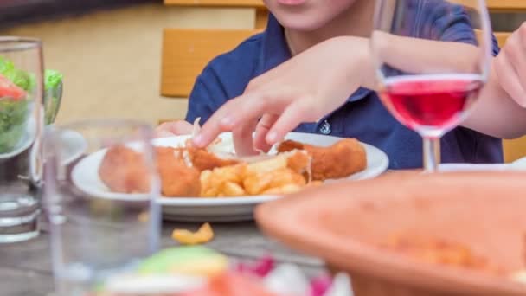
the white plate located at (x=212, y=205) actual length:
0.25m.
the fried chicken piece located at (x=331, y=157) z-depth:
1.33m.
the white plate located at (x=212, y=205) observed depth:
1.24m.
